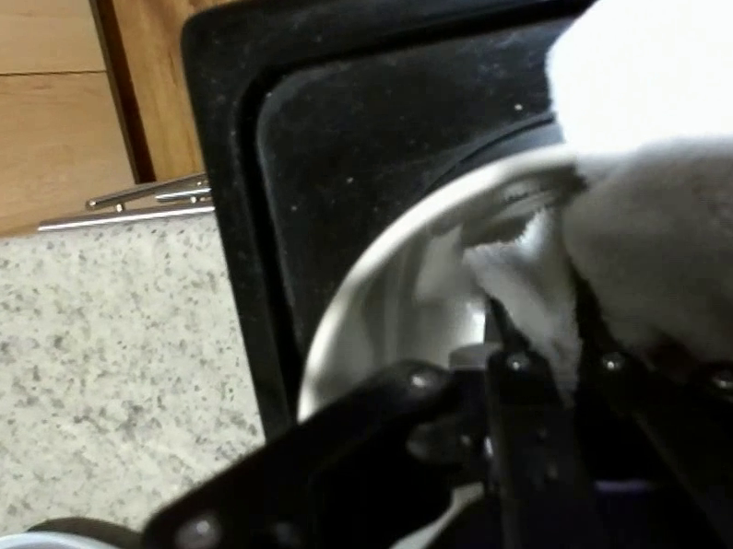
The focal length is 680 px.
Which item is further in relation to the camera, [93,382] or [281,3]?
[93,382]

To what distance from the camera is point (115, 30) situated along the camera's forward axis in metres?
1.359

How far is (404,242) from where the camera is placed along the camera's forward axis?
146mm

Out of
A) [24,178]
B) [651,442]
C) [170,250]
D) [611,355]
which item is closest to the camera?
[651,442]

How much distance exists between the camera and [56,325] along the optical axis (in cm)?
39.8

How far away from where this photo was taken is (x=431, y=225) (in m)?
0.143

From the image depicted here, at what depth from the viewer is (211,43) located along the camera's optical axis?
23.9cm

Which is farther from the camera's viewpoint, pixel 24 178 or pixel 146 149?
pixel 146 149

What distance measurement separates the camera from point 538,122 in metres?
0.209

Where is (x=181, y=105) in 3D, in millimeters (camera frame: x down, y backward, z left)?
(-340, -1370, 370)

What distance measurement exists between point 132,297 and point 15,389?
12.6 centimetres

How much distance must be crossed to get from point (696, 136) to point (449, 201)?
5.0 cm

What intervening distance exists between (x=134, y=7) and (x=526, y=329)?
140.1 centimetres

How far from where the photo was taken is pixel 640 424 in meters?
0.101

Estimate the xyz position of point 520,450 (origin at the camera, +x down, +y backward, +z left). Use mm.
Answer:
(25, -94, -21)

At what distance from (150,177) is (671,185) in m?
1.408

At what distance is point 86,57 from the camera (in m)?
1.290
